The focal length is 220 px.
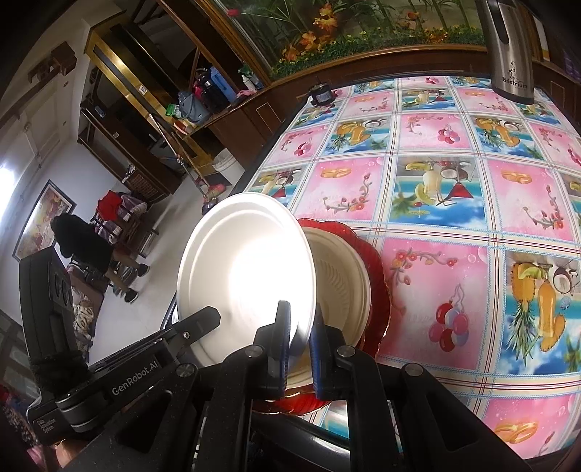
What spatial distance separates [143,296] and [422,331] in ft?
8.86

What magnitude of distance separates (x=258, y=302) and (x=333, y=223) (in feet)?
0.37

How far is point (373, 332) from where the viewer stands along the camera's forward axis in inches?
6.04

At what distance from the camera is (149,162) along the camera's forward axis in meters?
2.91

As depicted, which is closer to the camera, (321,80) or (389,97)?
(389,97)

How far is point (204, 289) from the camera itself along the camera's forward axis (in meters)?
0.18

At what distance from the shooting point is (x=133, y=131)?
8.911ft

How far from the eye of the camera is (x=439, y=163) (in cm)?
25.5

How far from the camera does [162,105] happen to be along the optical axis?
146.7 centimetres

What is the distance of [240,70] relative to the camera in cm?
114.7

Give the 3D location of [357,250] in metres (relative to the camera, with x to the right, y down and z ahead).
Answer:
(0.054, 0.000, 0.192)

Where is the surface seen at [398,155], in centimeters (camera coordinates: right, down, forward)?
(15.8, -14.7, 30.1)

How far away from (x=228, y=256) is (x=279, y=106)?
1559mm

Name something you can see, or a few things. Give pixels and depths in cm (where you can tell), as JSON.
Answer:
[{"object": "table", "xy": [435, 189], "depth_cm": 24.0}, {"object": "cream bowl", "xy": [341, 283], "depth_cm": 17.5}, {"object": "person", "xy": [86, 247]}, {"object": "red scalloped plate", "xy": [379, 265], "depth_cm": 17.9}]

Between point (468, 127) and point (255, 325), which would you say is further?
point (468, 127)

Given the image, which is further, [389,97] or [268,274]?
[389,97]

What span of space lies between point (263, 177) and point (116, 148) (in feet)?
13.20

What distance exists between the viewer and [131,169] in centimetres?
294.7
